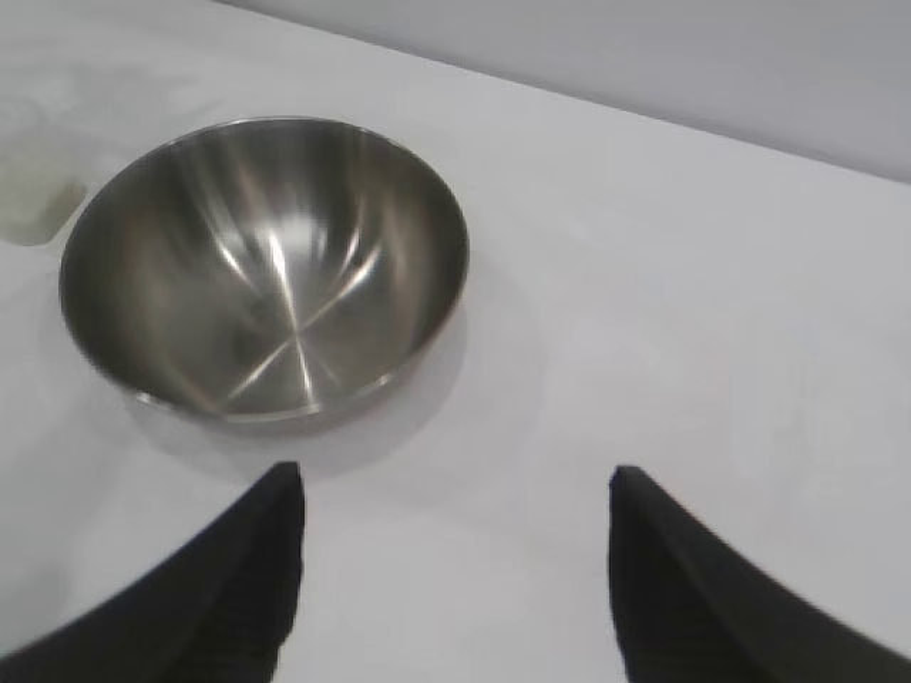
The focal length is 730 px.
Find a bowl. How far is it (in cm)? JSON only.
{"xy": [266, 266], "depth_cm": 37.4}
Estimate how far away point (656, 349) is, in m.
0.35
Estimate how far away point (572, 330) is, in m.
0.36
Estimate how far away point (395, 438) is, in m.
0.33
